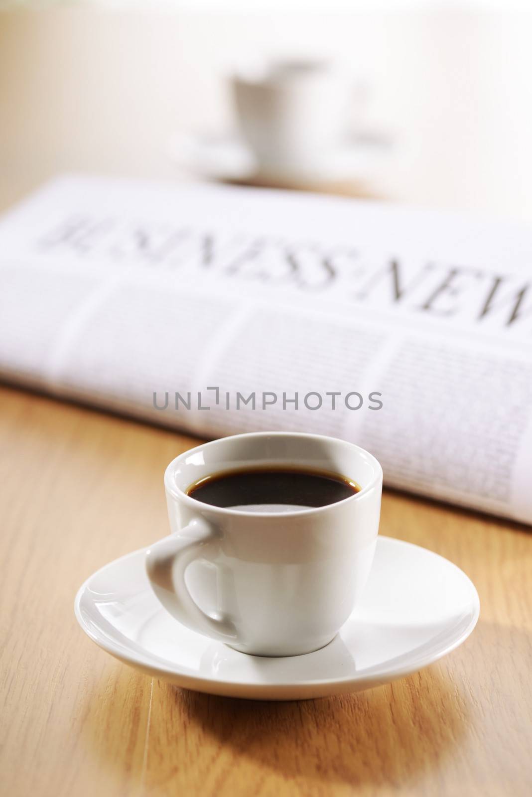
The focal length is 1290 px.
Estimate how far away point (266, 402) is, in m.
0.508
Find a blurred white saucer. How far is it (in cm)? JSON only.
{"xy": [247, 167], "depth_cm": 79.9}
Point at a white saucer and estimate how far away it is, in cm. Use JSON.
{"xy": [355, 657], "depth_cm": 36.6}
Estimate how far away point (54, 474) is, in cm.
49.9
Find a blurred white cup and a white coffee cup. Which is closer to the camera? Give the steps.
Blurred white cup: at (291, 113), depth: about 76.5 cm
White coffee cup: at (268, 547), depth: about 35.3 cm
Depths: 35.3 < 76.5
Closer to the camera: white coffee cup
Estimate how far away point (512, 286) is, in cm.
51.6
